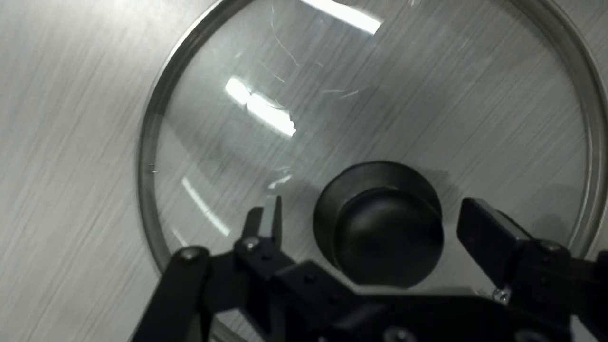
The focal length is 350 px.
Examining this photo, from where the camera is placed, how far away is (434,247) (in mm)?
144

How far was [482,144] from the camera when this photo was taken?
18.6 centimetres

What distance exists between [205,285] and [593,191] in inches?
8.41

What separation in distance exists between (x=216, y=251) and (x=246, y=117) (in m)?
0.080

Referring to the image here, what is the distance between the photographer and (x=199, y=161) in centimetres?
18.6

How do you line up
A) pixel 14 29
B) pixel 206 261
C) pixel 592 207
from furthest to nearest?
pixel 592 207, pixel 14 29, pixel 206 261

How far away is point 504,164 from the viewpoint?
7.47 inches

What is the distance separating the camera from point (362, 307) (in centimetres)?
8.3

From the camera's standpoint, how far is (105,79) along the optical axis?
6.90 inches

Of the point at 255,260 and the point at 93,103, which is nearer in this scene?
the point at 255,260

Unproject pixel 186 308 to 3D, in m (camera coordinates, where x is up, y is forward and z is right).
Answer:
(-0.034, 0.087, -0.029)

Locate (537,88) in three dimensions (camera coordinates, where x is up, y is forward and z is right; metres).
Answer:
(0.042, 0.178, 0.120)

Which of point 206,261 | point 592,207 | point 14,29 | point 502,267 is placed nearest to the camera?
point 206,261

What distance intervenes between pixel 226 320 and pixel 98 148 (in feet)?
0.407

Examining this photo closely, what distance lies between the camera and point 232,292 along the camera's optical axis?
11.3 cm

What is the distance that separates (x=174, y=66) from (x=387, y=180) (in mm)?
116

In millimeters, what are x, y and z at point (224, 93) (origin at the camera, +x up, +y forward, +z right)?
(40, 177, -40)

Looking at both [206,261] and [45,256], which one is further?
[45,256]

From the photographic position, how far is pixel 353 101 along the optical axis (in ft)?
0.588

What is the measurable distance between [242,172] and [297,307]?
11.1cm

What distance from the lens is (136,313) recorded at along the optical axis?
0.212 metres

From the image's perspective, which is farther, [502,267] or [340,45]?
[340,45]

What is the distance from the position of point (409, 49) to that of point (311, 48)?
0.048 m
